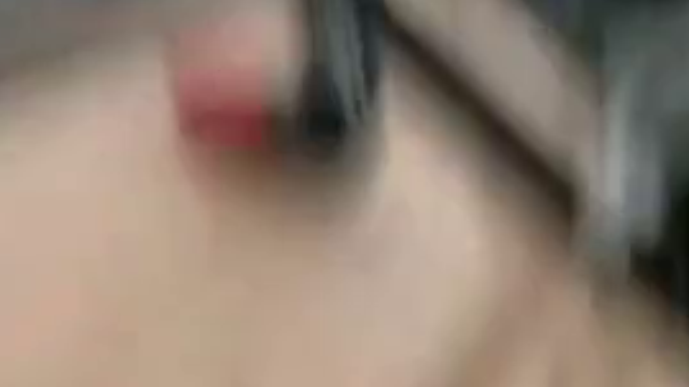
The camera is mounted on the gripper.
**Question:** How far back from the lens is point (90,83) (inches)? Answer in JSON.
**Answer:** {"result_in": 19.1}

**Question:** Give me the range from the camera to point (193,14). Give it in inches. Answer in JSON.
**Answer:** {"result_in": 22.0}

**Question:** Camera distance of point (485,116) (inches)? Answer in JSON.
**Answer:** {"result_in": 25.4}

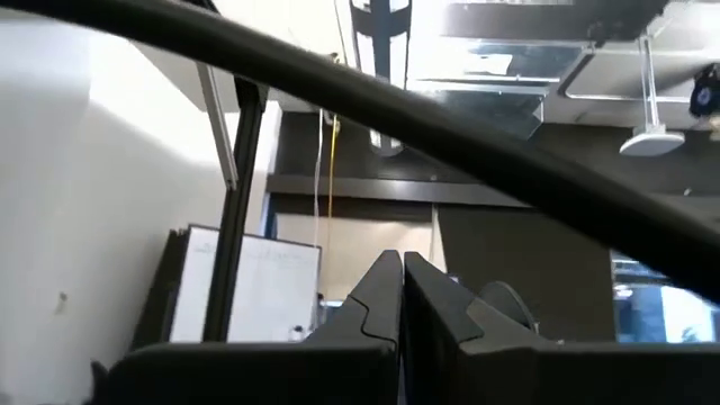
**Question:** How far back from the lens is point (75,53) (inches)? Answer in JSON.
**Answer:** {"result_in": 97.6}

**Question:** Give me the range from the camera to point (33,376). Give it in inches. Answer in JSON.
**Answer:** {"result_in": 87.3}

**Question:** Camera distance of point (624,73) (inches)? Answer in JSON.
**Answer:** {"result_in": 114.8}

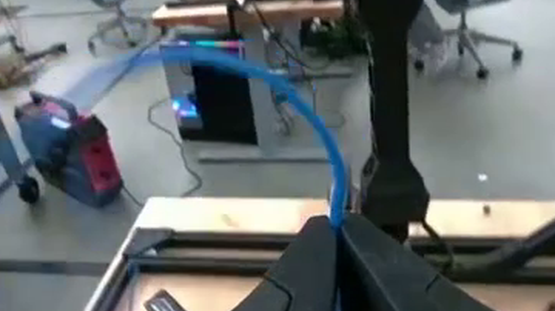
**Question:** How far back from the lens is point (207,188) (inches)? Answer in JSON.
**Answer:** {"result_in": 89.9}

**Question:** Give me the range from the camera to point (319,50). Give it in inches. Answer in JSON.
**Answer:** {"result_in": 132.0}

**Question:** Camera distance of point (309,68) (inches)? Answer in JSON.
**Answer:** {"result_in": 127.4}

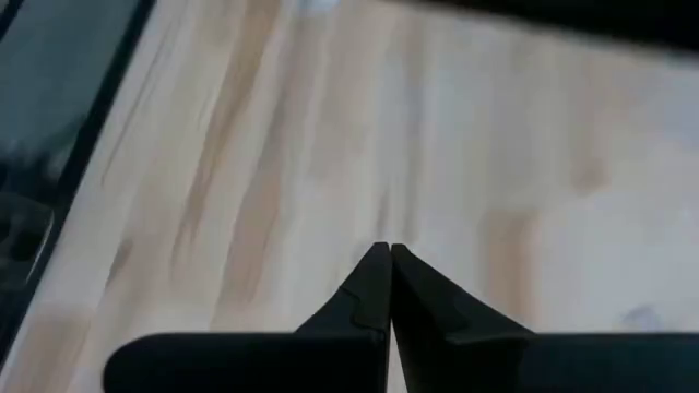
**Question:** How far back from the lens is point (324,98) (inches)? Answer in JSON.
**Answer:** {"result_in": 11.5}

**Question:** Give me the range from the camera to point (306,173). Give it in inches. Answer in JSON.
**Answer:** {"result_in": 10.7}

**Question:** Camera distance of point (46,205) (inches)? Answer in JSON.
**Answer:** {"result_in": 10.9}

